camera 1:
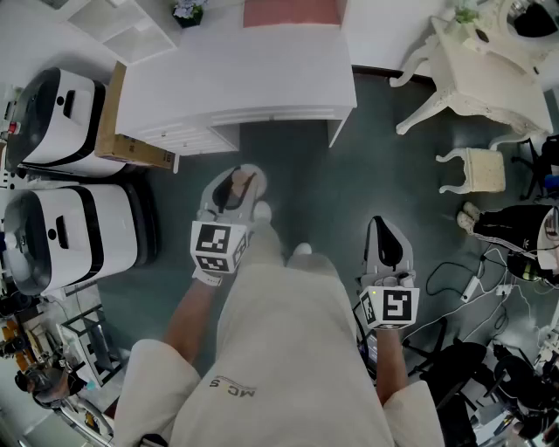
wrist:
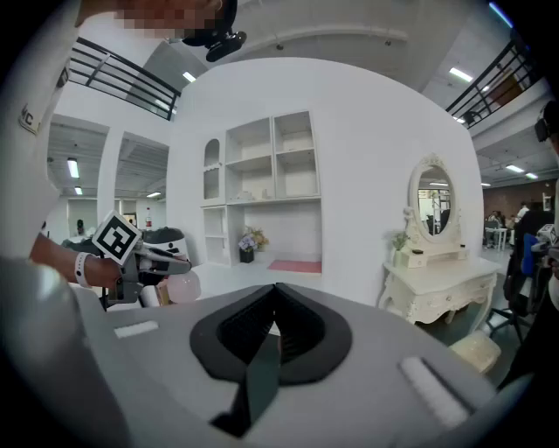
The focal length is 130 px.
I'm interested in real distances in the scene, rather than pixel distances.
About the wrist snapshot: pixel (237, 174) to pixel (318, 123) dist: 88.1 cm
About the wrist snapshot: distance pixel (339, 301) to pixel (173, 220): 235.0 cm
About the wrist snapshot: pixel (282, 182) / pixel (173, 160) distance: 195.3 cm
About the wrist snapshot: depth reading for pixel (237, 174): 121.4 cm
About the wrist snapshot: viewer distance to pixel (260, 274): 97.3 cm
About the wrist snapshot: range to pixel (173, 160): 169.1 cm
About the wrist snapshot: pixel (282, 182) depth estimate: 103.6 cm
